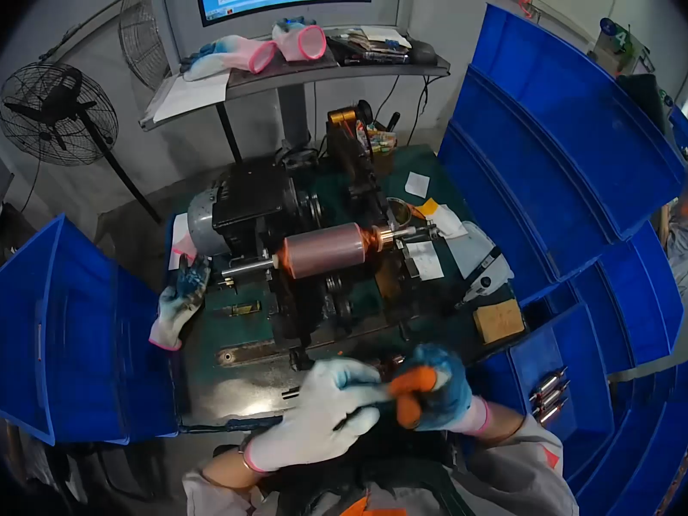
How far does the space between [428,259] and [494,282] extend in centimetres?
14.6

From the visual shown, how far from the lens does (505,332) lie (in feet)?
1.353

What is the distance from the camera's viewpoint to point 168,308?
0.389 m

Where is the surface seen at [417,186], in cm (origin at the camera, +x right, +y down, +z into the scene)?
(16.8, -16.5, 57.9)

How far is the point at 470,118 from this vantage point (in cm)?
47.8

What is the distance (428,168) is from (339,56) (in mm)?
371

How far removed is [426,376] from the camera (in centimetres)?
19.0

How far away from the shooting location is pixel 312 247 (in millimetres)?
278

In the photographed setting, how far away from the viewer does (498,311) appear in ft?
1.422

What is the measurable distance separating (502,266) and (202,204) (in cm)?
56.1

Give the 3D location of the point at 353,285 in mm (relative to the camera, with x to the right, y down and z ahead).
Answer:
(15, 45, 436)

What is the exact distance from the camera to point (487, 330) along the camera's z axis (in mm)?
417

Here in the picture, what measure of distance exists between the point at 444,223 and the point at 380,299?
226mm

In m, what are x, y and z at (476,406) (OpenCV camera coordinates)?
(0.151, 0.174, 0.243)

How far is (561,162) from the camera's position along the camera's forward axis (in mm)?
304

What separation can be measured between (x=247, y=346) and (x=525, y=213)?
22.24 inches

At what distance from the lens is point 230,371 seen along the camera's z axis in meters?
0.392

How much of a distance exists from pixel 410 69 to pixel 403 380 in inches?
16.38
